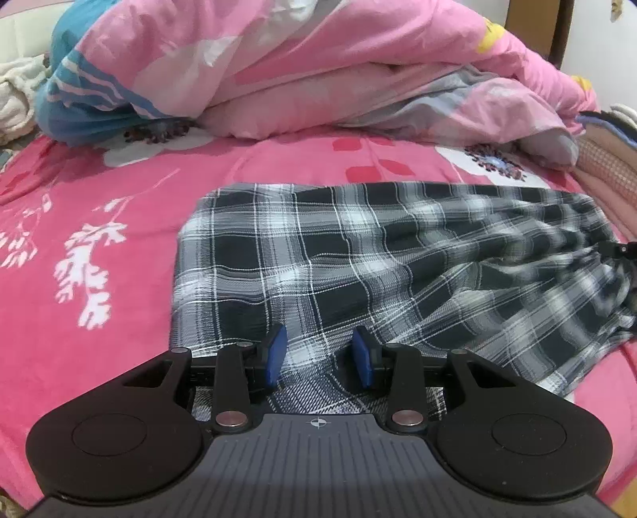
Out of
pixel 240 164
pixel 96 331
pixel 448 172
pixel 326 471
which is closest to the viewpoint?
pixel 326 471

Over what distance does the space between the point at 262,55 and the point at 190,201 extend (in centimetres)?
20.6

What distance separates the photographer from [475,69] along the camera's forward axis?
0.41 m

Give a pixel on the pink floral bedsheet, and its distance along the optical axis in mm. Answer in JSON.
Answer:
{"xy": [99, 238], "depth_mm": 225}

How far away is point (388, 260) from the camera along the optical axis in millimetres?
209

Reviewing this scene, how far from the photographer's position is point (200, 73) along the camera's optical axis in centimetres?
29.6

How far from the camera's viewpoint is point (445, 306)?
19.1 cm

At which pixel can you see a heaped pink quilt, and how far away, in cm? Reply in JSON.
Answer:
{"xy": [318, 71], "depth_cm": 35.1}

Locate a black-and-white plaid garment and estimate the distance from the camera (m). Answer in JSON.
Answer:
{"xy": [339, 271], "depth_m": 0.198}

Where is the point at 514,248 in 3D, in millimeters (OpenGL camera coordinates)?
(179, 15, -233)

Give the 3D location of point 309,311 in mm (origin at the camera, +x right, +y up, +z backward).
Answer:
(-5, -27, -175)

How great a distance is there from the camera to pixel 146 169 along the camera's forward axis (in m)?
0.33

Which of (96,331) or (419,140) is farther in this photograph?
(419,140)

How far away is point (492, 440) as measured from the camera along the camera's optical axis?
0.167ft

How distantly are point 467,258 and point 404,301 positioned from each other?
75 millimetres

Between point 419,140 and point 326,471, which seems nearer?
point 326,471

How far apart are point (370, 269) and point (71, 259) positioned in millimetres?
259

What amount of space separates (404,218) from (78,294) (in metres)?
0.27

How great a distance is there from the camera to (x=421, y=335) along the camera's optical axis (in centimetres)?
17.0

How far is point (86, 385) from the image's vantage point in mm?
138
